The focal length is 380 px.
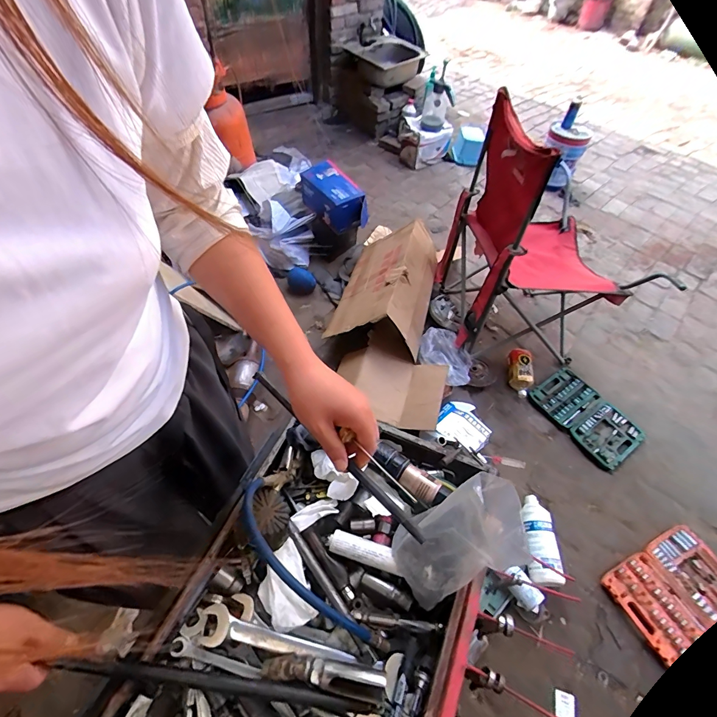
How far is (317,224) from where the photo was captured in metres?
1.925

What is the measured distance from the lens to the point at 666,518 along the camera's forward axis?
1.272m

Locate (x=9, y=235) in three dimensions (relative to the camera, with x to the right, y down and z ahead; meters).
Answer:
(-0.161, -0.057, 0.174)

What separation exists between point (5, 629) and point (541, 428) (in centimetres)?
154.4

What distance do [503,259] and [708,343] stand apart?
119.0 centimetres

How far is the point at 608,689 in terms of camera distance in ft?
3.286

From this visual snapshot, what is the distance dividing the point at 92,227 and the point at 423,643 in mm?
582

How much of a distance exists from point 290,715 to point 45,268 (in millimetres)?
565

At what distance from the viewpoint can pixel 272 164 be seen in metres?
2.120

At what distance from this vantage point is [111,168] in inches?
7.78

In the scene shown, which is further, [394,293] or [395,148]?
[395,148]

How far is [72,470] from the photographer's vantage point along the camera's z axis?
330 millimetres

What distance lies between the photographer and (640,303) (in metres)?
1.919

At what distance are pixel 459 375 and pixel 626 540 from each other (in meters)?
0.754

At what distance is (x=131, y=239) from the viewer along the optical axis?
0.221m

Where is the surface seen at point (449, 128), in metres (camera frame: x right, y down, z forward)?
(0.584, -1.477, 2.424)

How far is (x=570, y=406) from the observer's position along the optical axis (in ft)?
4.976

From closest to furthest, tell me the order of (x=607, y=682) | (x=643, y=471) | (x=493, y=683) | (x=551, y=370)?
(x=493, y=683), (x=607, y=682), (x=643, y=471), (x=551, y=370)

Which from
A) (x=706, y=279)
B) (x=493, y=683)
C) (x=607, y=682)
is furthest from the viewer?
(x=706, y=279)

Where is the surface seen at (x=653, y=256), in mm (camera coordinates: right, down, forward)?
(1599, -553, 2049)

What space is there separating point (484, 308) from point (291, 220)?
3.539 ft

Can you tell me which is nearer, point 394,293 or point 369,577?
point 369,577

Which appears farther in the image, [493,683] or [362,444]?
[493,683]
